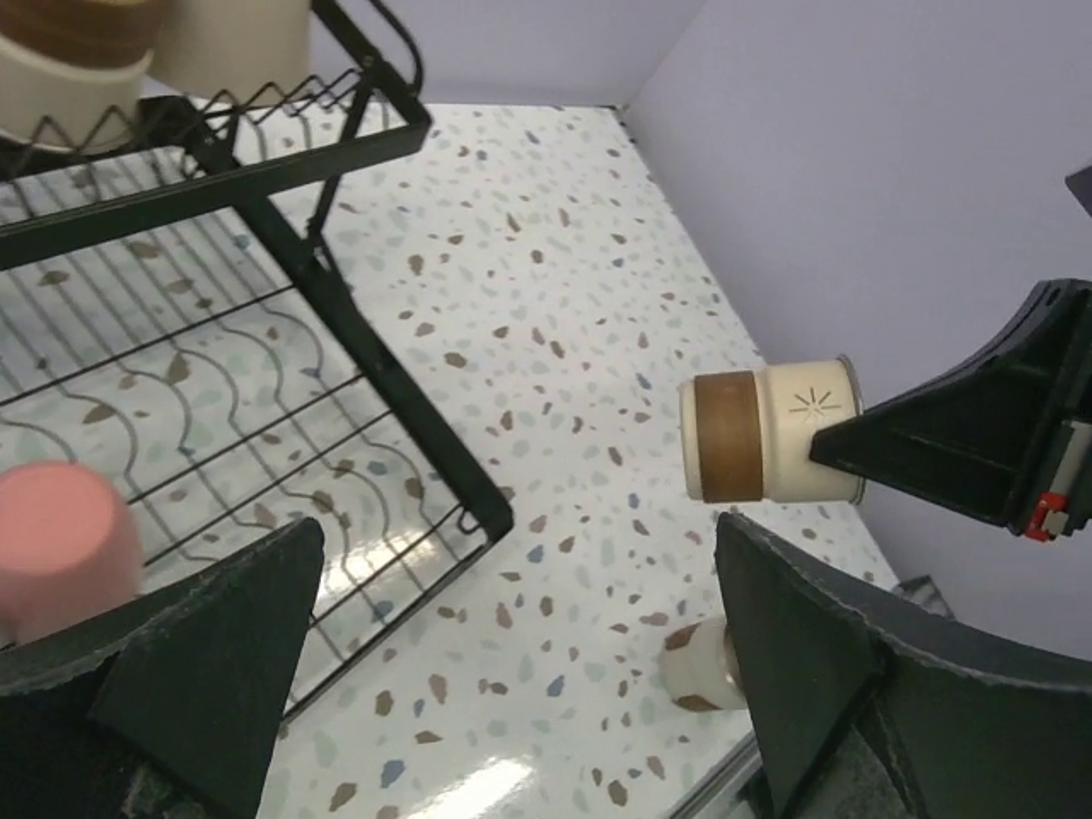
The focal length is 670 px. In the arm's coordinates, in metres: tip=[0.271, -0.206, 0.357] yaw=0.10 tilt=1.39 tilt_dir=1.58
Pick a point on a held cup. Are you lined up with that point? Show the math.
Held cup: pixel (768, 437)
Spot straight below the gripper: (282, 700)
Offset right in the image ≈ 0.164 m
Offset up in the image ≈ 0.097 m
Image right, in the arm's axes = (cos(yaw), sin(yaw)) = (cos(0.10), sin(0.10)) = (0.995, 0.100)
Image up, in the arm's axes = (-sin(yaw), cos(yaw)) = (-0.100, 0.995)
Move = offset right · image right + offset up · image up = 0.164 · (0.995, 0.100) + 0.097 · (-0.100, 0.995) = (0.153, 0.113) m
Goal = tip + move = (0.271, -0.206) + (0.153, 0.113) = (0.424, -0.093) m
Distance to move = √(0.153² + 0.113²) = 0.190 m
Lined up (within 0.02 m)? 0.190 ≥ 0.02, so no
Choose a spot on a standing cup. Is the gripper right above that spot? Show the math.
Standing cup: pixel (697, 666)
Spot straight below the gripper: (282, 700)
Offset right in the image ≈ 0.296 m
Offset up in the image ≈ 0.037 m
Image right, in the arm's axes = (cos(yaw), sin(yaw)) = (cos(0.10), sin(0.10)) = (0.995, 0.100)
Image up, in the arm's axes = (-sin(yaw), cos(yaw)) = (-0.100, 0.995)
Move = offset right · image right + offset up · image up = 0.296 · (0.995, 0.100) + 0.037 · (-0.100, 0.995) = (0.291, 0.066) m
Goal = tip + move = (0.271, -0.206) + (0.291, 0.066) = (0.562, -0.140) m
Distance to move = √(0.291² + 0.066²) = 0.298 m
Lined up (within 0.02 m)? 0.298 ≥ 0.02, so no
